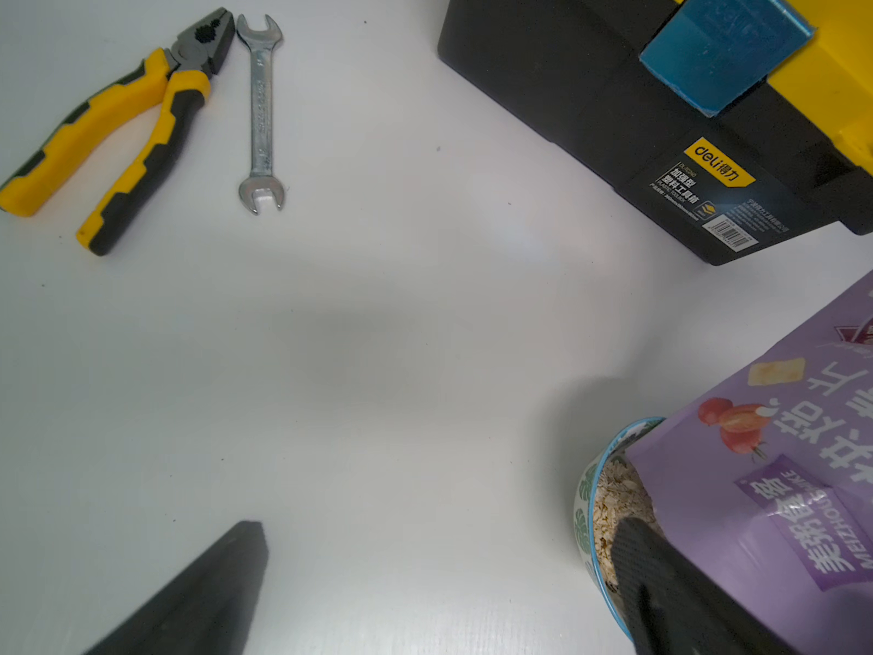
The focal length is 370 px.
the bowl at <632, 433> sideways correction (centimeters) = right: 13
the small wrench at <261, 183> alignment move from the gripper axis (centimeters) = left: 11, up: 6
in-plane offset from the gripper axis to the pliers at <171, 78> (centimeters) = left: 16, up: 11
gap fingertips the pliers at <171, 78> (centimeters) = 28
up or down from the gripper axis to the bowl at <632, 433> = down
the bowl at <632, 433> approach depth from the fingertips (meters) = 0.12
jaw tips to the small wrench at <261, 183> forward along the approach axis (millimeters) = 187
